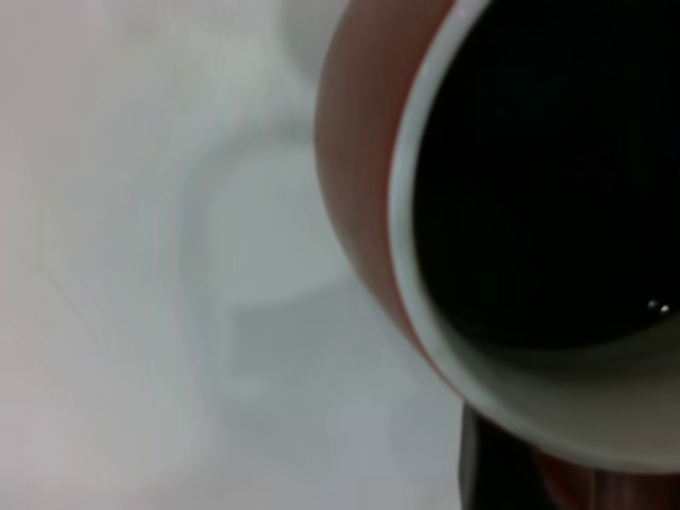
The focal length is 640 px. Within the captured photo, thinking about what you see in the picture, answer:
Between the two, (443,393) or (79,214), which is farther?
(443,393)

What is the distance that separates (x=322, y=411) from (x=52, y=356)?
83mm

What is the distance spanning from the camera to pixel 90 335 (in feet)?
0.630

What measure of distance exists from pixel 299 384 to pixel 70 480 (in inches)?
3.09

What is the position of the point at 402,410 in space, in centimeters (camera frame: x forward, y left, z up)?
(21.0, -2.2, -4.9)

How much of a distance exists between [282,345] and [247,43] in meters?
0.088

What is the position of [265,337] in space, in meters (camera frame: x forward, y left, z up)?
(0.198, 0.021, -0.024)

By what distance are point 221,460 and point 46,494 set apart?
56 millimetres

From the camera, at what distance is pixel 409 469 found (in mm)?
216

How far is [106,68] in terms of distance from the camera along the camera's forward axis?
17.0 cm

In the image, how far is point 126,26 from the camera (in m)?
0.168

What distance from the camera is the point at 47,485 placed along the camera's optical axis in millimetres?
206

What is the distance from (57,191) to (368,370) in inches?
4.13

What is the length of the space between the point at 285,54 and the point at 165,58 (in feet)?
0.103

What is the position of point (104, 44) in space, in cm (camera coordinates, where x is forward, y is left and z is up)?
(16.8, 5.9, 5.6)

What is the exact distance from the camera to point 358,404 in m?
0.207

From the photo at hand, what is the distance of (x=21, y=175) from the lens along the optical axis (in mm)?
177

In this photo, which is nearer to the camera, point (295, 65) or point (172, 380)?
point (295, 65)

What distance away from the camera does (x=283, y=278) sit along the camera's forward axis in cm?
19.2

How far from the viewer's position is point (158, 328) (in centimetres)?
19.3

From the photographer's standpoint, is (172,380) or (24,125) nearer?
(24,125)
